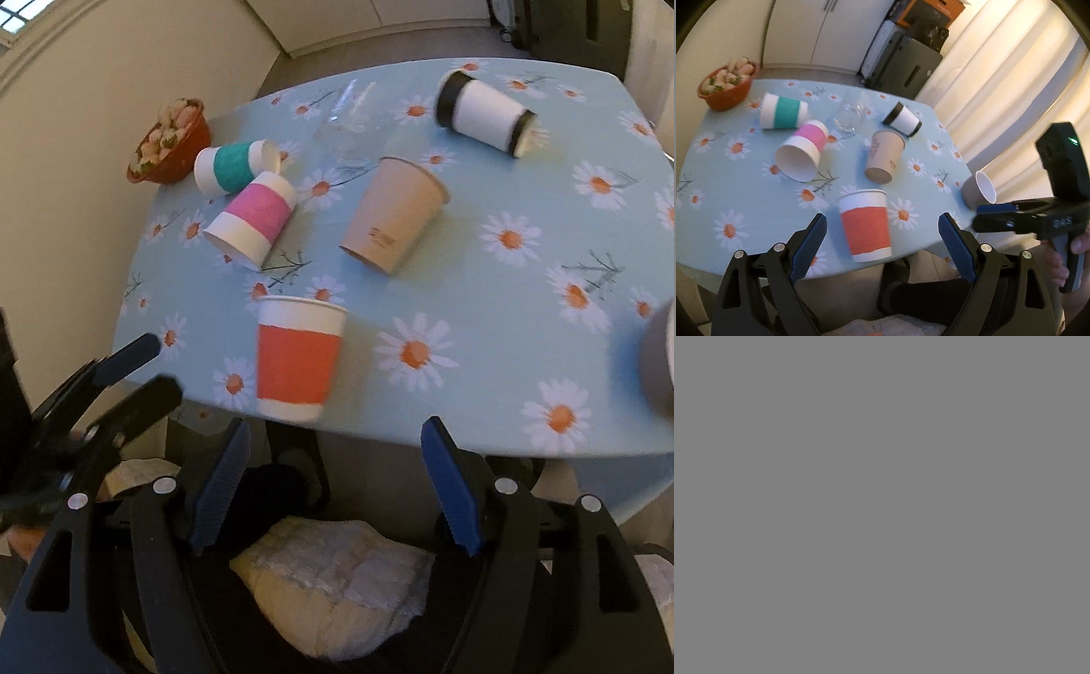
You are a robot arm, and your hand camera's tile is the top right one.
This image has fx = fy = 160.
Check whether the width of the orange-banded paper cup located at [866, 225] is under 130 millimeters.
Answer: Yep
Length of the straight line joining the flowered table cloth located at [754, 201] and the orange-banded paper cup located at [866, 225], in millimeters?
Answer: Roughly 178 millimeters
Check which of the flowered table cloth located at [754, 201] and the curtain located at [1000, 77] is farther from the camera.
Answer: The curtain
